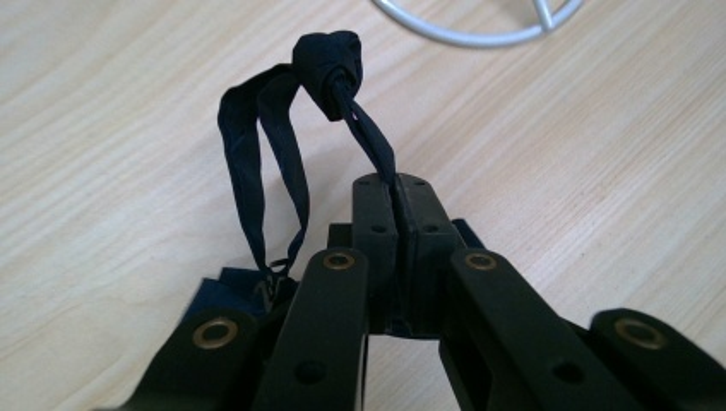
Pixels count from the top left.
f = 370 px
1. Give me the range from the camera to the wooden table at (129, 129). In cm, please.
I'd estimate 16.5 centimetres.
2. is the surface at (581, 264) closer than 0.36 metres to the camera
yep
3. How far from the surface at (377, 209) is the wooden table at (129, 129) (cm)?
It comes to 13.3 centimetres.
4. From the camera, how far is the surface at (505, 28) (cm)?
It's 18.7 centimetres away.
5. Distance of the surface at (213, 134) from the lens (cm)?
Around 16.7 centimetres.
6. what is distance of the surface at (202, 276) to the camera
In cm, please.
Roughly 15.6 centimetres from the viewpoint.
